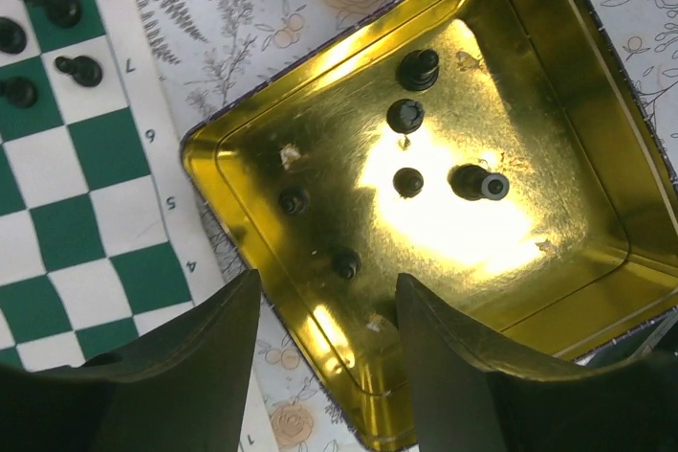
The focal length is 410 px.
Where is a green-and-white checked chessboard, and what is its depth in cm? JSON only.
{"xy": [70, 255], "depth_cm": 22.9}
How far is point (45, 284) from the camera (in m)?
0.232
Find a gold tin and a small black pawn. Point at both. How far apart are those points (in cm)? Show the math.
Gold tin: pixel (562, 260), depth ~ 22.3 cm
Small black pawn: pixel (81, 68), depth ~ 20.6 cm
Difference across the image ~ 27.2 cm
Depth difference = 22.3 - 20.6 = 1.7 cm
Total distance = sqrt(difference across the image**2 + depth difference**2) = sqrt(27.2**2 + 1.7**2) = 27.3 cm
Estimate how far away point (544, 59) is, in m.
0.199
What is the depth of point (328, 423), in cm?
24.6
